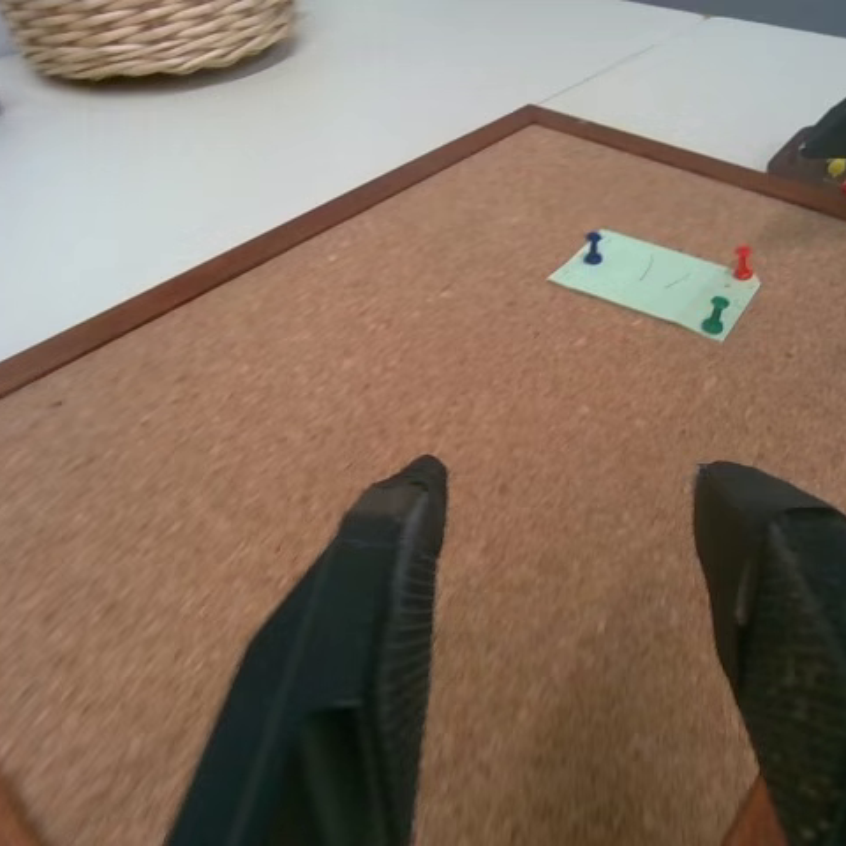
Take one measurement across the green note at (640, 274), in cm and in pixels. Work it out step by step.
Physical span ≈ 7.6 cm
Endpoints: (576, 252), (742, 311)
Span in pixels = √((742 − 576)² + (311 − 252)²) = 176 px
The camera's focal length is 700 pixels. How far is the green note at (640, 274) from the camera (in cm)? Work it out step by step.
Depth = focal length × physical span ÷ span in pixels = 700 × 7.6 ÷ 176 = 30.2 cm
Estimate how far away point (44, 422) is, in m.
0.23
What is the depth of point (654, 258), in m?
0.30
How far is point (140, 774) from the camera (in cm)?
15.1
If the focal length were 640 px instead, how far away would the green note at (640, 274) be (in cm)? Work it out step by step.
Depth = focal length × physical span ÷ span in pixels = 640 × 7.6 ÷ 176 = 27.6 cm
